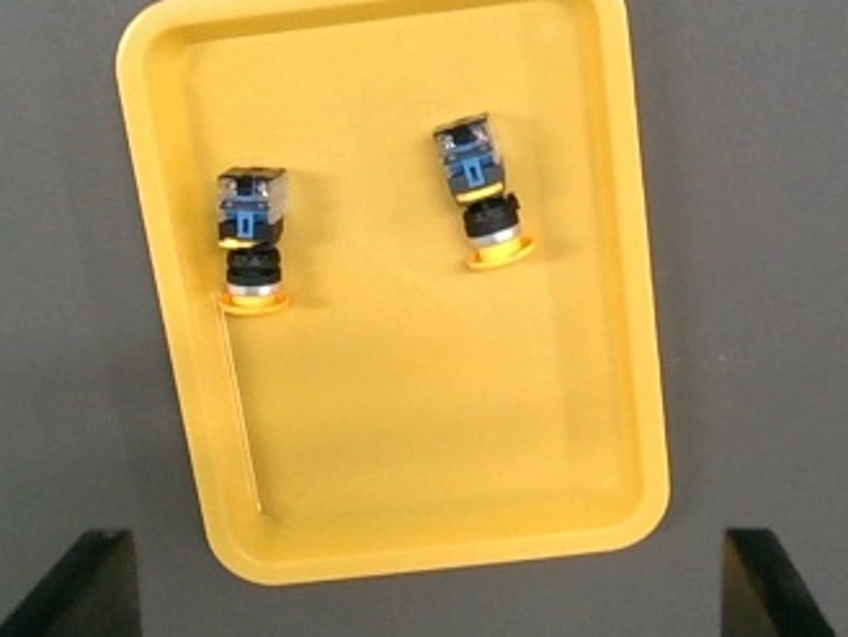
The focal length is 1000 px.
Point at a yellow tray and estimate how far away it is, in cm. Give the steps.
Location: (431, 416)
Endpoints: (161, 297), (645, 243)
Size in the image = sqrt((645 - 161)^2 + (297 - 243)^2) = 487 px
Actual size: about 26.3 cm
Distance = focal length * actual size / size in the image = 1000 * 26.3 / 487 = 54.0 cm
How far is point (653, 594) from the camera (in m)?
0.606
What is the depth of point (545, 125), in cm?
54.6
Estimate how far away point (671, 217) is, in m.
0.557
